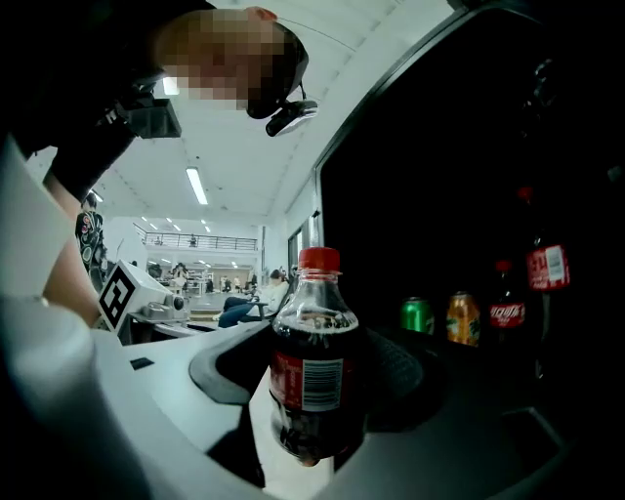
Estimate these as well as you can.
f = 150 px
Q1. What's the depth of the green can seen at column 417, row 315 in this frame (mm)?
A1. about 186 mm

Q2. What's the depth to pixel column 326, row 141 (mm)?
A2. about 1678 mm

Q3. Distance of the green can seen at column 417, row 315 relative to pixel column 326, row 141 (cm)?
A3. about 214.3 cm

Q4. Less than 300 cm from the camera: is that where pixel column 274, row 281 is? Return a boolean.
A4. true

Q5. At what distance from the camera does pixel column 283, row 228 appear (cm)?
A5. about 341.0 cm

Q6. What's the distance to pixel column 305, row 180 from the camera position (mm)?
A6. about 2449 mm

